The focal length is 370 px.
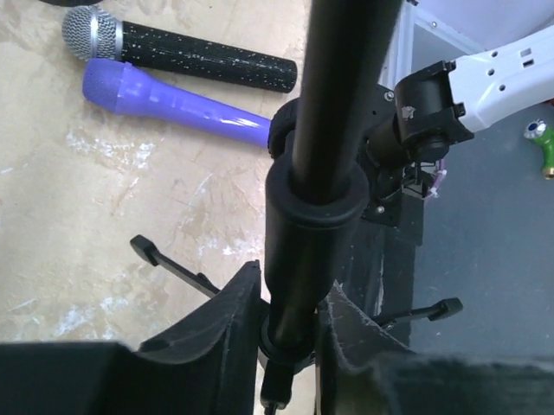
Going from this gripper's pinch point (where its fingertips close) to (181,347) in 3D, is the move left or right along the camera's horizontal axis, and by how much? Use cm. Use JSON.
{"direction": "left", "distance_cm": 2.3}

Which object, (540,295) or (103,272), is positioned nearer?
(103,272)

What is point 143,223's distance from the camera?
1.197 feet

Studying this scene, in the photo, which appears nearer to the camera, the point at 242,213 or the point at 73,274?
the point at 73,274

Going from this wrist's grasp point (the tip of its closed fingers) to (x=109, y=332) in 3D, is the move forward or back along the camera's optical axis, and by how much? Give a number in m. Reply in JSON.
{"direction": "forward", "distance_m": 0.184}

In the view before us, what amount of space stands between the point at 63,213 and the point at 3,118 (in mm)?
97

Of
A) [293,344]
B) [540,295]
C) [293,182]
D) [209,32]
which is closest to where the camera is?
[293,182]

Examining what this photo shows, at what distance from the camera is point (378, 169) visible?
1.524ft

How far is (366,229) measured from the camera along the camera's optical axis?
1.486 ft

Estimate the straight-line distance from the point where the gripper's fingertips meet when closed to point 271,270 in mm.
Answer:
62

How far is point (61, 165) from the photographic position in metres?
0.352

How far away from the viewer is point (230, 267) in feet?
1.265

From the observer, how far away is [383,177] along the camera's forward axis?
0.466m

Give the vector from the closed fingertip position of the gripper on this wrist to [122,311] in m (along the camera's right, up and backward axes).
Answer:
(-0.141, -0.067, -0.192)

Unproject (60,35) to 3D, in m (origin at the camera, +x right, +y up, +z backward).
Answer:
(-0.210, 0.167, -0.380)

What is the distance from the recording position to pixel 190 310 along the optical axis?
36.1 cm

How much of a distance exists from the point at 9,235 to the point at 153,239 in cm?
11.1

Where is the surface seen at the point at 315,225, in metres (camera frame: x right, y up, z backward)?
(0.007, -0.003, -0.066)

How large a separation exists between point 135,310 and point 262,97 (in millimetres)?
272

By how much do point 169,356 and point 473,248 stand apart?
54.4 centimetres

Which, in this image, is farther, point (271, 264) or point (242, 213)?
point (242, 213)

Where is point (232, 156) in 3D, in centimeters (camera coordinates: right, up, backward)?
(-4.8, 5.6, -41.7)

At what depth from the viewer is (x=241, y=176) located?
41.5 cm

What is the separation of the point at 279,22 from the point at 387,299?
1.250ft

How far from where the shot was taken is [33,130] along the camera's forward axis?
35.1 cm

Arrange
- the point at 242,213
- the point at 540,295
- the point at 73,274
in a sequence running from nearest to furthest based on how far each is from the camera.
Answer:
the point at 73,274 < the point at 242,213 < the point at 540,295

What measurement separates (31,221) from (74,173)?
0.054 meters
